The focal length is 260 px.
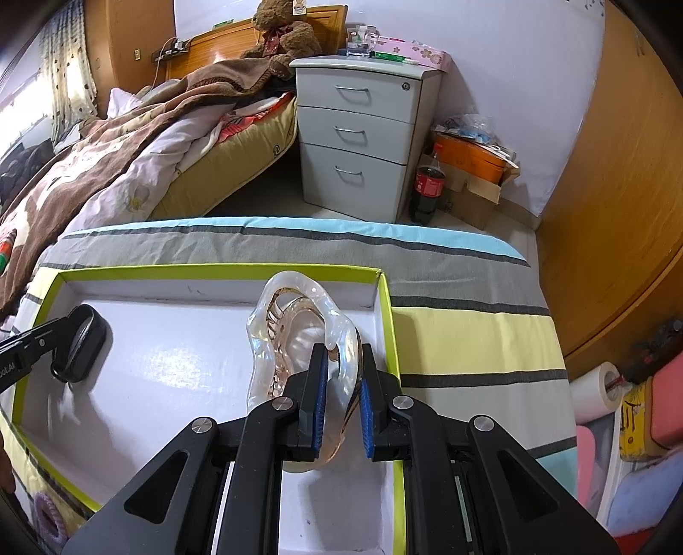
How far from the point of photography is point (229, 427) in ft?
0.221

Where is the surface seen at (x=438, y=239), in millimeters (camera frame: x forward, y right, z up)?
(199, 79, 38)

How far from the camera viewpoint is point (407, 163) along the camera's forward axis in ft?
2.381

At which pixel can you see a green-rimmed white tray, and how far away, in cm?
(383, 299), 12.9 cm

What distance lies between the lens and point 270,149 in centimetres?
73.6

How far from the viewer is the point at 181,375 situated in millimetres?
127

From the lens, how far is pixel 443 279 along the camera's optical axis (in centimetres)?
17.5

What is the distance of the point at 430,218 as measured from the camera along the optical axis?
933mm

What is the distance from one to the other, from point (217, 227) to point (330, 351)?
15.5cm

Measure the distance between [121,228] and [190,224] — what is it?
0.103 meters

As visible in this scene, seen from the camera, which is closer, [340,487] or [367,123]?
[340,487]

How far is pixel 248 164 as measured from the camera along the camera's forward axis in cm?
69.2

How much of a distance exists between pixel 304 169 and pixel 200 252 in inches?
32.13

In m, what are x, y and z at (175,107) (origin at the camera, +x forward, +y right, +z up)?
(0.592, -0.546, 0.598)

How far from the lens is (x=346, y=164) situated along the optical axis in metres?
0.807

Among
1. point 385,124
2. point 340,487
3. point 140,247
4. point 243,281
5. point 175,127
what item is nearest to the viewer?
point 340,487

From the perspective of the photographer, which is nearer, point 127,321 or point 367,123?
point 127,321

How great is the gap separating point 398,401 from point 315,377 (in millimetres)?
29
